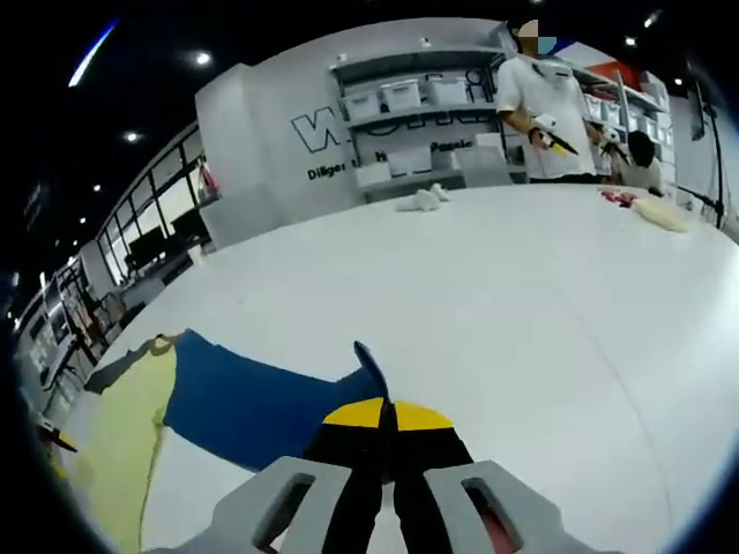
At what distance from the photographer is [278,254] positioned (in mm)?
613

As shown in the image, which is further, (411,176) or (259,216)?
(411,176)

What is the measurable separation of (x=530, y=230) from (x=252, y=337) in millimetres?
511

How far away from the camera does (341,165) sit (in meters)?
2.279

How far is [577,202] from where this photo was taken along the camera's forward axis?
0.511 metres

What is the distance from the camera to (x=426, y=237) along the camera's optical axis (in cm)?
47.0

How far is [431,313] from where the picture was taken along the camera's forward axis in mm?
269

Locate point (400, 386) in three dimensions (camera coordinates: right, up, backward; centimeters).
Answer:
(1.4, -8.1, -19.4)

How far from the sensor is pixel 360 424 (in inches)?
3.20

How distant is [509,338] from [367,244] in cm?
36.7

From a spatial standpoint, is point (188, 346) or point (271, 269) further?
point (271, 269)

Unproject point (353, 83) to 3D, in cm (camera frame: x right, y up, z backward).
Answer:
(-28.7, 201.7, -175.2)

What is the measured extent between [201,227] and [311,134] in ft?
5.515

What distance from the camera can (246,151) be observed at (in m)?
1.981

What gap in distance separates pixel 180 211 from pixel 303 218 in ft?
8.529

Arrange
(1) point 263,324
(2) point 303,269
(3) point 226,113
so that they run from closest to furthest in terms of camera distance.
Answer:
(1) point 263,324, (2) point 303,269, (3) point 226,113

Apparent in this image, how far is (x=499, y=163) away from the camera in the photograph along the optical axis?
4.996ft

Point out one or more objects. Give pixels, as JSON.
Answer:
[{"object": "person", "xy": [543, 104]}]
